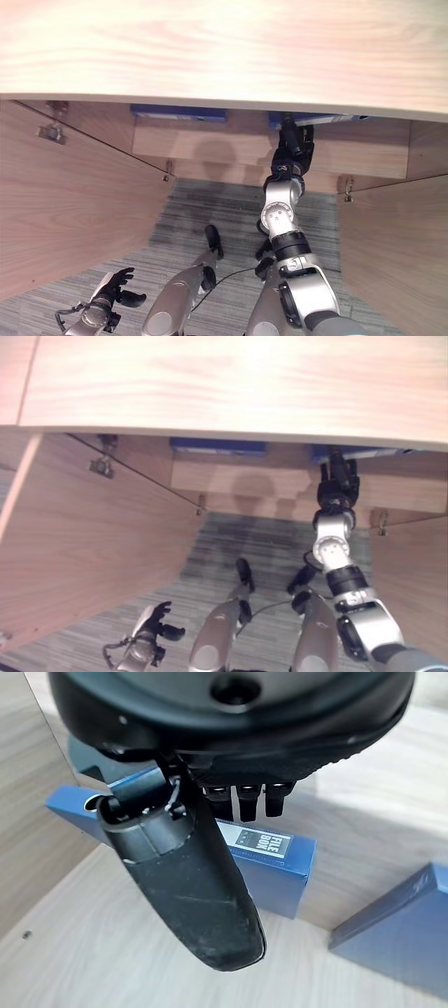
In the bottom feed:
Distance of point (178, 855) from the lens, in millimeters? 58 mm
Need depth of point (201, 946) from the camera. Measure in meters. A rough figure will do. 0.08 m
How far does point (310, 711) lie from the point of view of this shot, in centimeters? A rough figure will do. 4 cm
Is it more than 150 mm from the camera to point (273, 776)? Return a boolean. False
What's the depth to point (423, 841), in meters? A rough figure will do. 0.20 m
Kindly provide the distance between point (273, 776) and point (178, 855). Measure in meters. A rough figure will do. 0.04 m
